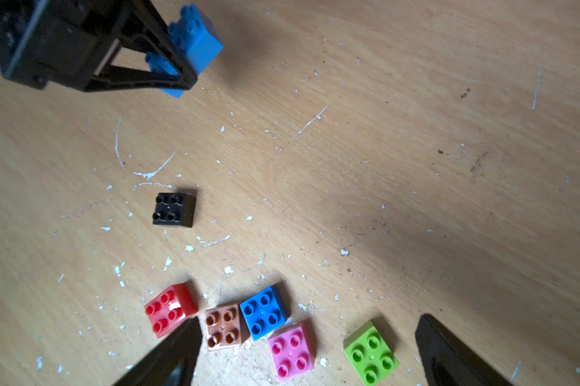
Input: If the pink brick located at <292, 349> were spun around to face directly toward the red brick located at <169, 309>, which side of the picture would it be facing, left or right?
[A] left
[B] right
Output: A
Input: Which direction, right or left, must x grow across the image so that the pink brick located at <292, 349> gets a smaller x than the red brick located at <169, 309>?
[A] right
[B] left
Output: B
